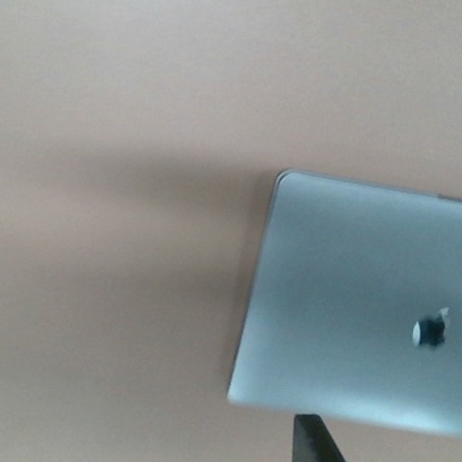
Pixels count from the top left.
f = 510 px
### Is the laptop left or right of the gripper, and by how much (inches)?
It comes to 8.1 in right.

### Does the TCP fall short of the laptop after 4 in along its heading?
yes

